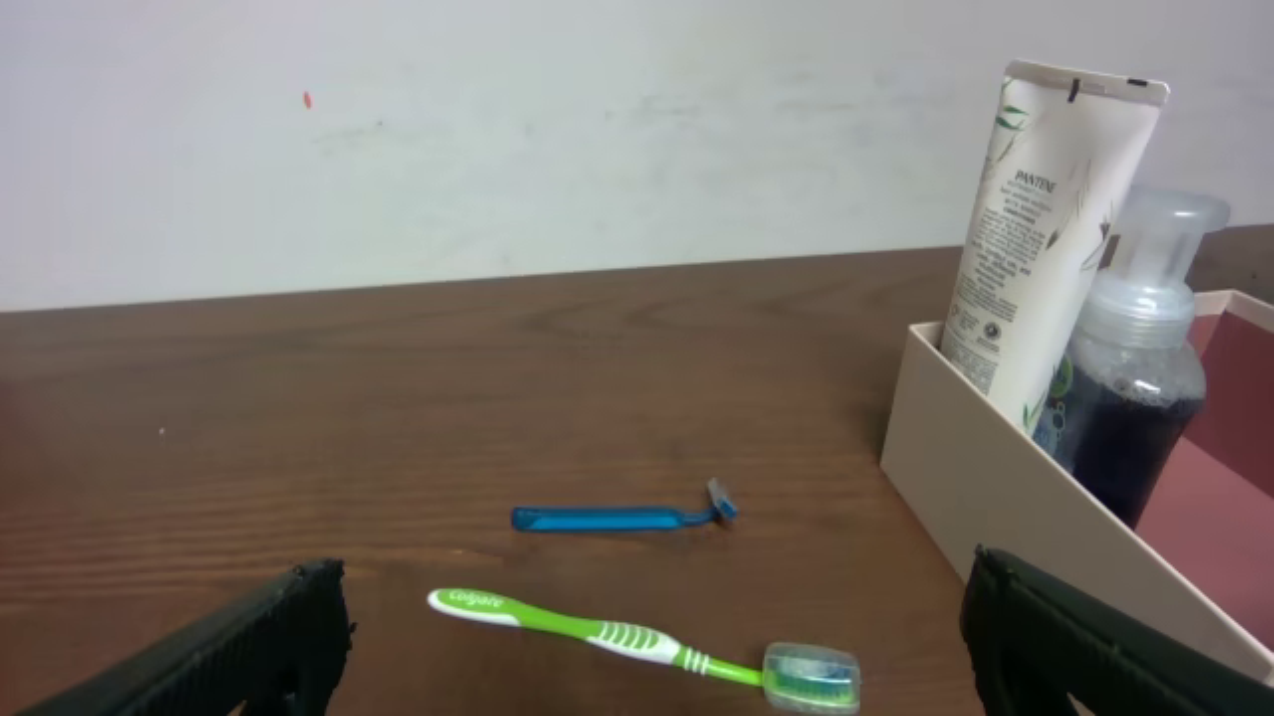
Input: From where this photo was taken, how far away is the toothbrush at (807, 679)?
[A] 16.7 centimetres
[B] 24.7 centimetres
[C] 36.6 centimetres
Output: B
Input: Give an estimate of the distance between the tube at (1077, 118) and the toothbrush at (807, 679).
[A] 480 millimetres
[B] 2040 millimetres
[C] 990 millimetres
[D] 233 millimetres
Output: D
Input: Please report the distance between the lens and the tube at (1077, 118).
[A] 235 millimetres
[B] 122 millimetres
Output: A
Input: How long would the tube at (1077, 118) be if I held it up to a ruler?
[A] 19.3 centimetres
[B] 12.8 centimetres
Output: B
